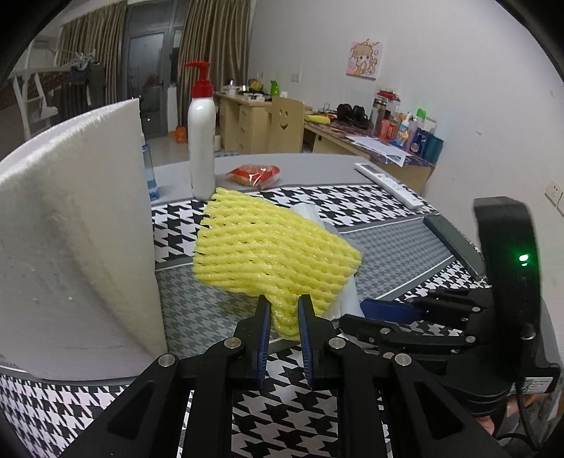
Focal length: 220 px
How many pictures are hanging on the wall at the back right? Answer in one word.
One

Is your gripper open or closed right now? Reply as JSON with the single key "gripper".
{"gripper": "closed"}

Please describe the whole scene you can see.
A black gripper is in front of a table with a checkered black-and-white and grey covering, with a yellow and white textured, cloth-like item at its fingertips. A large white object stands on the left, with a white pump bottle and a red packet further back on the table. Behind them is a room with wooden desks, a chair, curtains and a door.

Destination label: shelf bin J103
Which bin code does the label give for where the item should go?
The label gives bin code J103.

what is distance of the point at x=183, y=321 to the camera
Close to 16.4 cm.

Between the point at x=247, y=141 and the desk @ x=395, y=242, which is further from where the shot was taken?
Looks like the point at x=247, y=141.

Please identify which of the point at x=142, y=228 and the point at x=257, y=122 is nearest the camera.
The point at x=142, y=228, by the look of it.

